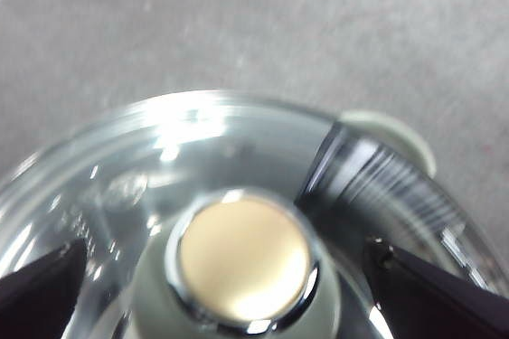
I need to move sideways to line up with the knob at pixel (x=242, y=266), and the move is 5 mm to the right.
Relative to the camera, the knob at pixel (x=242, y=266) sits at a depth of 128 mm.
